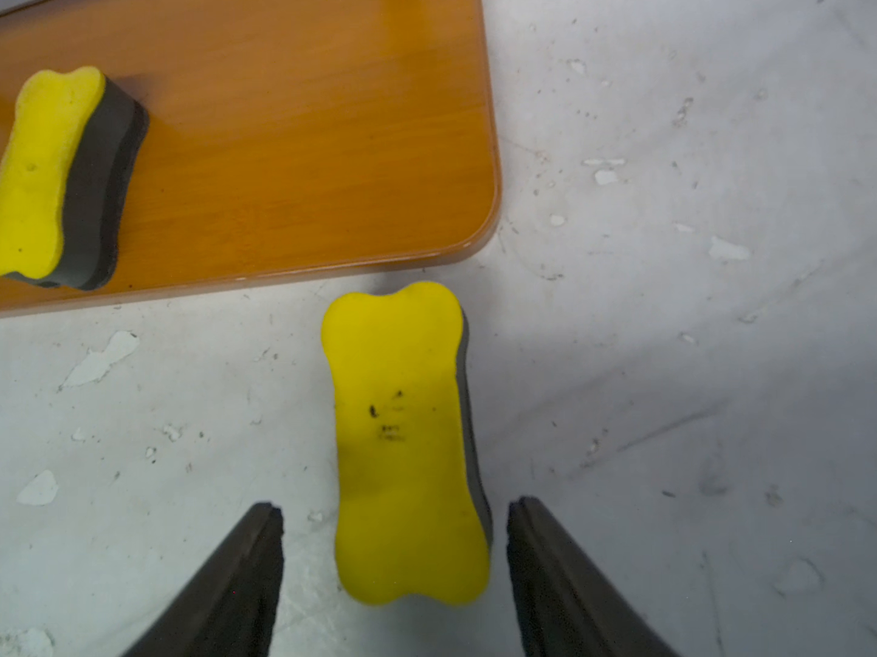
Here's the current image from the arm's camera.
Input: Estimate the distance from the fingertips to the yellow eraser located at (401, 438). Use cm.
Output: 1.7
